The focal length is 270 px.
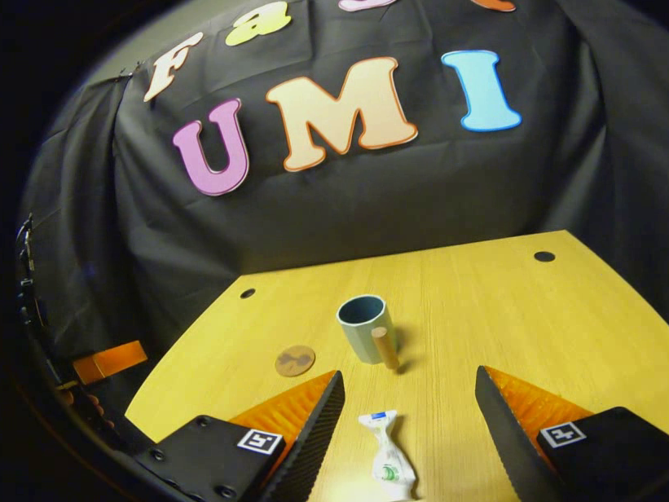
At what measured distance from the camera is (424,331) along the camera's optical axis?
0.43 metres

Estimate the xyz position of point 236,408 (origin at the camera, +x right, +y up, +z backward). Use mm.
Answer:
(-196, -298, -358)

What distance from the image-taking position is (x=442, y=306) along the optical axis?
18.66 inches

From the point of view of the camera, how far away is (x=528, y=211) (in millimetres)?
573

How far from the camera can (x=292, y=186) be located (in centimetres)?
68.9

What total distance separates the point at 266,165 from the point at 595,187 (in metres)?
0.96

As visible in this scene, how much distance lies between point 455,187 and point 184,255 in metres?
0.89

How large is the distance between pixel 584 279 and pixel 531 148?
1.343 ft

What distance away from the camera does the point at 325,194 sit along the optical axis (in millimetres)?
688

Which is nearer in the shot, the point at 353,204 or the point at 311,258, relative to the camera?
the point at 353,204

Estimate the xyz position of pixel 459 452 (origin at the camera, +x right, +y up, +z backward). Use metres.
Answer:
(0.120, -0.267, -0.190)

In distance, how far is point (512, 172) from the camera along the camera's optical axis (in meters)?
0.54

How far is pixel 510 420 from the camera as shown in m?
0.07

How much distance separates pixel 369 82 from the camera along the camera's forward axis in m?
0.53

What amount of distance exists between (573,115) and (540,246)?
1.545 feet

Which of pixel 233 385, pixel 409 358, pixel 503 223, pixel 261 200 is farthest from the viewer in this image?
pixel 261 200

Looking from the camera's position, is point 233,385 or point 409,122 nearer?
point 233,385

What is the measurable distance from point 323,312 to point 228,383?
28.3cm

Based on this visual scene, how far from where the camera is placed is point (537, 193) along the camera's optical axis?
542 mm

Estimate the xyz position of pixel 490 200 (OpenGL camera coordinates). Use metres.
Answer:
(0.402, 0.158, -0.592)

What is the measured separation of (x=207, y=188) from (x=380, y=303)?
63.2 centimetres

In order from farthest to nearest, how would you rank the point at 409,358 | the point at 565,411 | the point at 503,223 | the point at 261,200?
the point at 261,200 > the point at 503,223 > the point at 409,358 > the point at 565,411

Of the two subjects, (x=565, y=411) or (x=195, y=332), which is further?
(x=195, y=332)
